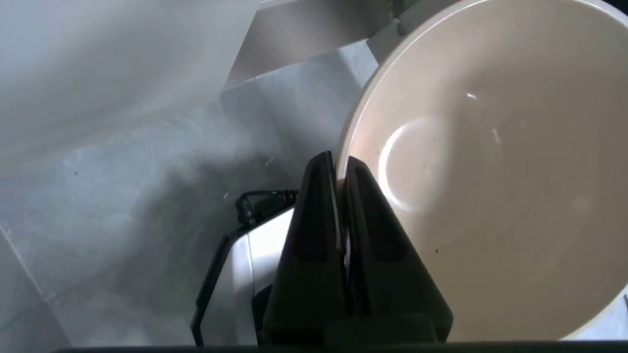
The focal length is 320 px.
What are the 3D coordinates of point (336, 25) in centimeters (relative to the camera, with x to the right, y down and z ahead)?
(4.6, -32.9, 67.5)

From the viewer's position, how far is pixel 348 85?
825 mm

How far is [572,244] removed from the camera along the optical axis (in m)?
0.15

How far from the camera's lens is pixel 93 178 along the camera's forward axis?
24.26 inches

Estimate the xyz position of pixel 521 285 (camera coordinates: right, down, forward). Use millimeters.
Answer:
(99, 51, 151)

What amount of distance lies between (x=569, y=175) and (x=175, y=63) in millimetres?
325

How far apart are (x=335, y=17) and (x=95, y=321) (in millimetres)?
795

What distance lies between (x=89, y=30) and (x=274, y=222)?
0.38 m

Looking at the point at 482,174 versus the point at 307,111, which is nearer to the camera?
the point at 482,174

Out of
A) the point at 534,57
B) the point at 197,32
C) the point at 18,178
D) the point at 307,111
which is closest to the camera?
the point at 534,57

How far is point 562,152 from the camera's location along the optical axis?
0.15m

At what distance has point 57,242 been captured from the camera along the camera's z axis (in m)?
0.60

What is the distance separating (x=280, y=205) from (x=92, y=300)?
0.43 metres

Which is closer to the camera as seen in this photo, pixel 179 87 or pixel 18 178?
pixel 179 87

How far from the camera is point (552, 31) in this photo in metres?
0.12

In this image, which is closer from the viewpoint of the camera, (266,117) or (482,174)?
(482,174)

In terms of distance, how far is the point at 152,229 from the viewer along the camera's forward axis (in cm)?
66.5

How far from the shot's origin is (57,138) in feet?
1.19

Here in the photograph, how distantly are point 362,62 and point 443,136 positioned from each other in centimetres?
73.7

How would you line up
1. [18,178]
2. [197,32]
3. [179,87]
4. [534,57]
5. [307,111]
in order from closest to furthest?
[534,57] → [197,32] → [179,87] → [18,178] → [307,111]

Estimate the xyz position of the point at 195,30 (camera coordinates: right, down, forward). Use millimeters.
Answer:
(-99, -125, 266)

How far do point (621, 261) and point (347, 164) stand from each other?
0.13 m

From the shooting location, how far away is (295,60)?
25.32 inches
